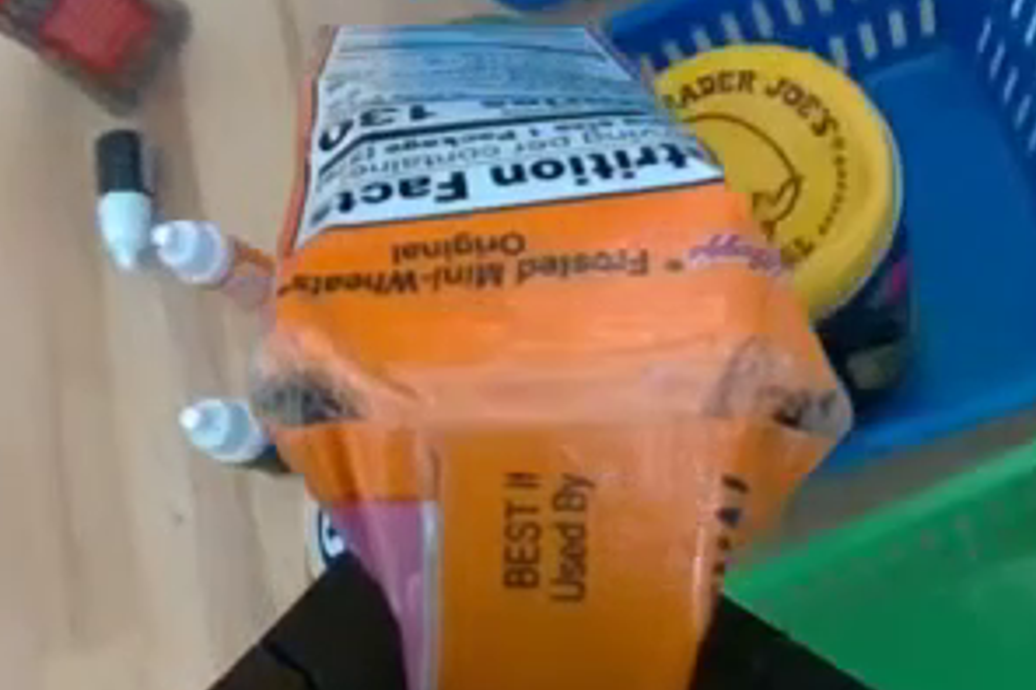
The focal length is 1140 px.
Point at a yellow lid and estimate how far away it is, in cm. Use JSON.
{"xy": [785, 117], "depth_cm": 18.3}
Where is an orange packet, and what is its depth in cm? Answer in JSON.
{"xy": [551, 401], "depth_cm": 6.4}
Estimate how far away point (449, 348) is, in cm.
6.7
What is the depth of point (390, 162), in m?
0.086
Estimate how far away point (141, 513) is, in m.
0.365
